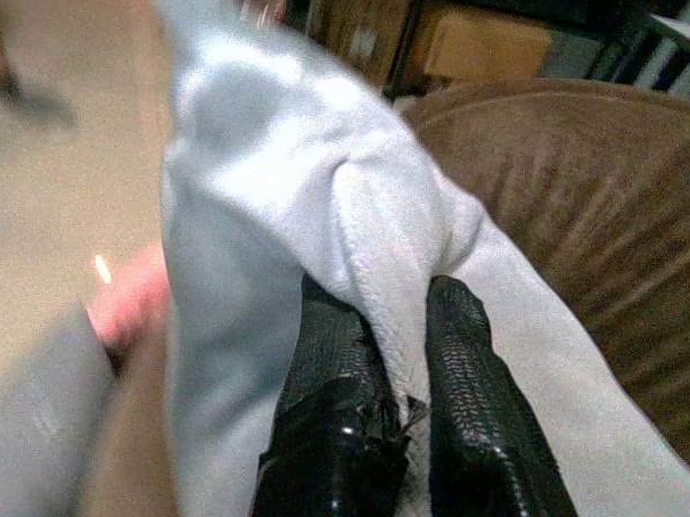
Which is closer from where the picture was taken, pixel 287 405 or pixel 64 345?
pixel 287 405

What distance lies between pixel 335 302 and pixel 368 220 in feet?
0.05

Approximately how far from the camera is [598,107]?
0.52m

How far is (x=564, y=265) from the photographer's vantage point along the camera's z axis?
1.737 feet

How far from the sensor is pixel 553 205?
20.85 inches

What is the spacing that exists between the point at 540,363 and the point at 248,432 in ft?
0.23

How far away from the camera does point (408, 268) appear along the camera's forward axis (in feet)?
0.24

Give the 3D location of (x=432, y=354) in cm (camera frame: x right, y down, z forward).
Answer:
(1.2, 1.4, 6.6)

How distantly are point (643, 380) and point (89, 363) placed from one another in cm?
58.0

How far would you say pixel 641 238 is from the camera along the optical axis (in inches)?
18.74

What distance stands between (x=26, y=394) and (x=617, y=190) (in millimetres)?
640

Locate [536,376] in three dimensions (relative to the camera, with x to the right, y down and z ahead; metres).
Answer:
(0.046, 0.028, 0.110)

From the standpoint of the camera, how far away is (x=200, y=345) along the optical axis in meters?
0.12

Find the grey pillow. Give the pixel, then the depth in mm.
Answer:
[272,177], 100 mm

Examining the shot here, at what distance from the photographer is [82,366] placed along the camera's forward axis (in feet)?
1.67

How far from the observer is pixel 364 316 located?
6.8cm

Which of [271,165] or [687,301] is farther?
[687,301]

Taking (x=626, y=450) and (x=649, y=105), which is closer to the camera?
(x=626, y=450)
